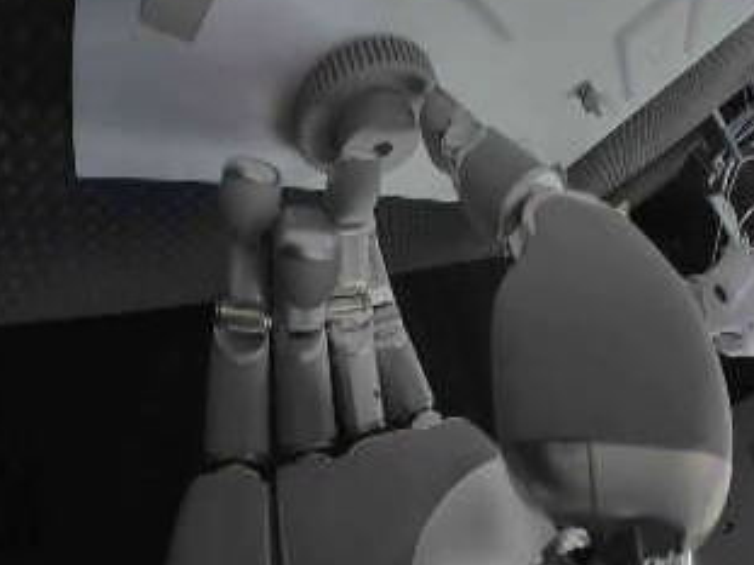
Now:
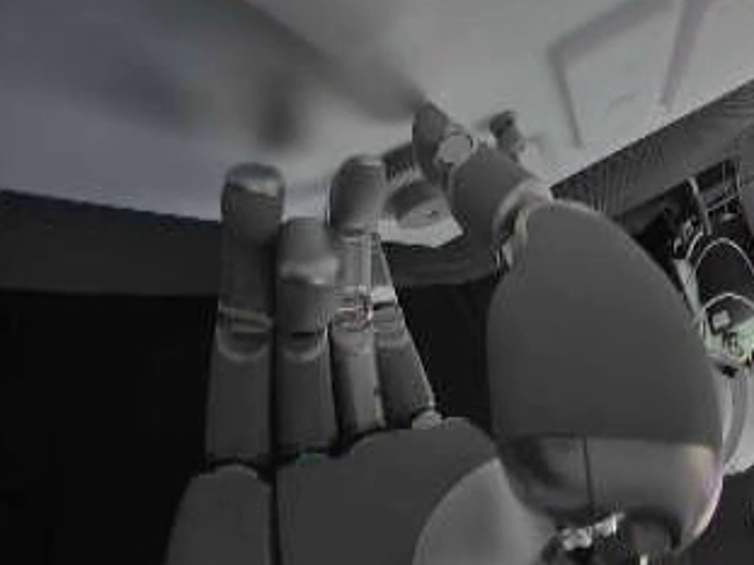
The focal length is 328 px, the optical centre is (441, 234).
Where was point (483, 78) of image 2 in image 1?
[578, 60]
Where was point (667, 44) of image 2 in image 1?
[686, 14]
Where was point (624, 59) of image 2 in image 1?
[659, 31]
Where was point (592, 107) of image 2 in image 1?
[639, 67]
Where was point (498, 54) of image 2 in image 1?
[589, 44]
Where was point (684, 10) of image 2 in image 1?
out of view
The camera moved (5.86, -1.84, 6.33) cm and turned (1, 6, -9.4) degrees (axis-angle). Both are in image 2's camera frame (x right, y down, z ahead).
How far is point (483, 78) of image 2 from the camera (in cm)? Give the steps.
In image 1: (578, 60)
Lens distortion: too large to triangulate
Depth ~ 12.0 cm
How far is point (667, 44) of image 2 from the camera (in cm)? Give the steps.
In image 1: (686, 14)
Lens distortion: too large to triangulate
Depth ~ 12.1 cm
